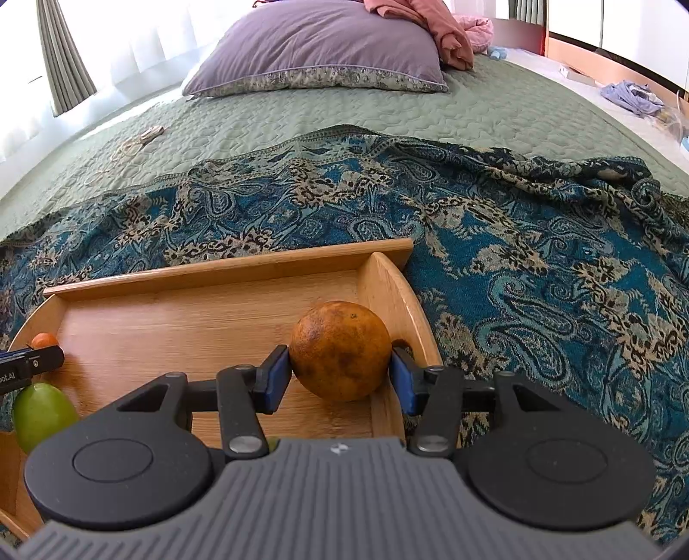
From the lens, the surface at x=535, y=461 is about 0.05 metres away.
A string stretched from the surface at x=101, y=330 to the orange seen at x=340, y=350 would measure 0.23 metres.
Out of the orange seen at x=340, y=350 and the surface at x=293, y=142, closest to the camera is the orange seen at x=340, y=350.
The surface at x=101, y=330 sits 0.22 metres from the camera.
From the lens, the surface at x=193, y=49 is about 1.06 metres away.
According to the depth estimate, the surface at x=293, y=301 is 0.22 metres from the camera.
